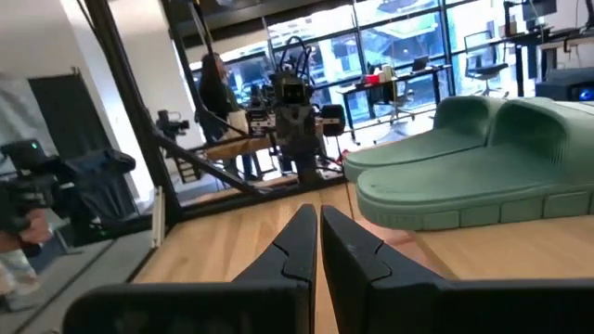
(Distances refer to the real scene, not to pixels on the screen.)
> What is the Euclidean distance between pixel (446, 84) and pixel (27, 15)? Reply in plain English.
Roughly 4.63 meters.
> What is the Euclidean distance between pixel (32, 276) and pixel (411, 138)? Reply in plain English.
Roughly 3.08 meters.
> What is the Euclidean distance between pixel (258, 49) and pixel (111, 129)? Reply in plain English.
Roughly 1.91 meters.
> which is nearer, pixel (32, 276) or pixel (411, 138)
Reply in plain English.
Going with pixel (411, 138).
